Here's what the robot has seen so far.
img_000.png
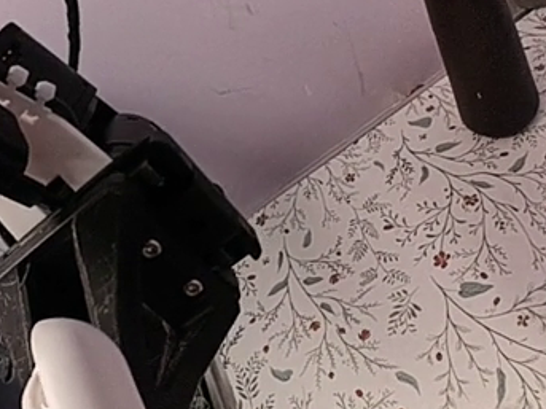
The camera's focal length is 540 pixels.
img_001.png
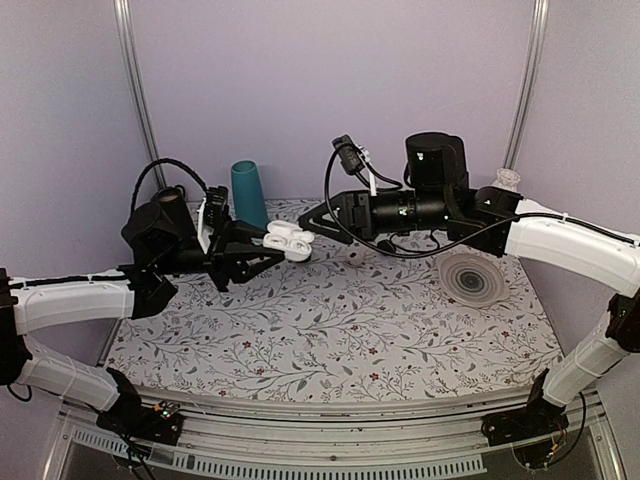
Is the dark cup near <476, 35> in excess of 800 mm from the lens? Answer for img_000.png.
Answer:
no
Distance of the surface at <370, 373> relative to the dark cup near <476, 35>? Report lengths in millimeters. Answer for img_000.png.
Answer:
332
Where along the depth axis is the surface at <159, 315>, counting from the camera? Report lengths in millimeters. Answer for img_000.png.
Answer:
178
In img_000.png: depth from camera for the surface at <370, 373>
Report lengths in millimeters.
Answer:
474
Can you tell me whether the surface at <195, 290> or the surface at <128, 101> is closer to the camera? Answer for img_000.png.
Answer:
surface at <195, 290>
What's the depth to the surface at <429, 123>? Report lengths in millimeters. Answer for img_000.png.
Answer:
647
